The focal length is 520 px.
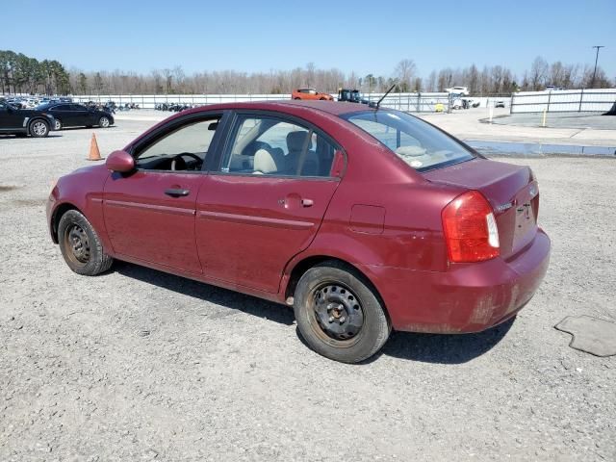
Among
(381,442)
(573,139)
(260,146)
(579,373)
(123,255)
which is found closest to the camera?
(381,442)

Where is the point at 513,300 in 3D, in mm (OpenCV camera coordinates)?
(1181, 401, 2965)

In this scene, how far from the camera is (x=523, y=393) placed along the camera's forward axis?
9.69ft

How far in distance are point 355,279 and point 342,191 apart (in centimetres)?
54

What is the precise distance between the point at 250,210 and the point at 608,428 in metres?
2.37

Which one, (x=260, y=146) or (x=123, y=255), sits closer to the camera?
(x=260, y=146)

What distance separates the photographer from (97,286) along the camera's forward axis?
184 inches

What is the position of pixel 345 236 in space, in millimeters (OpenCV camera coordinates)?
(219, 31, 3043)

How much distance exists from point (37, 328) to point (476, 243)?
3.17 m

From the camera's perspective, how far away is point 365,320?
314 centimetres

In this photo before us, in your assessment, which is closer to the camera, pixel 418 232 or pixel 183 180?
pixel 418 232

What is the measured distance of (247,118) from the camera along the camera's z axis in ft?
12.3

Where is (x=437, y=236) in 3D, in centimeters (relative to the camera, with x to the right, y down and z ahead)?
(70, 3, 279)

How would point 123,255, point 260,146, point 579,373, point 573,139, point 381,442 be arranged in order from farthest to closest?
1. point 573,139
2. point 123,255
3. point 260,146
4. point 579,373
5. point 381,442

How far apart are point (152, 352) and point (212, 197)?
1130mm

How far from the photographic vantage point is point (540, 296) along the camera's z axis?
432 cm

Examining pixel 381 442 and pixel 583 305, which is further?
pixel 583 305

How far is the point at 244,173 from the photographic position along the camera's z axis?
142 inches

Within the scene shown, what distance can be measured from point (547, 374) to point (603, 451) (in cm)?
70

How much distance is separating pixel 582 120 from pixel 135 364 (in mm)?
34126

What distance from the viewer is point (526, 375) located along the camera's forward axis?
3.13 metres

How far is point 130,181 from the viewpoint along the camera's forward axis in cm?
424

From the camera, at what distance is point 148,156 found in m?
4.59
